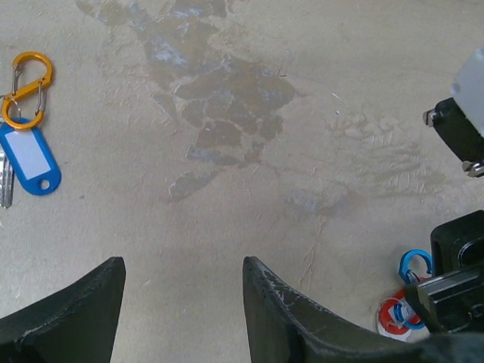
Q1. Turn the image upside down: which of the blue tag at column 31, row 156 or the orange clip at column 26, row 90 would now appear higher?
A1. the blue tag

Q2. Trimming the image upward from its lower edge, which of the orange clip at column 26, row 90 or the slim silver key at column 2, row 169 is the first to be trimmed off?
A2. the slim silver key

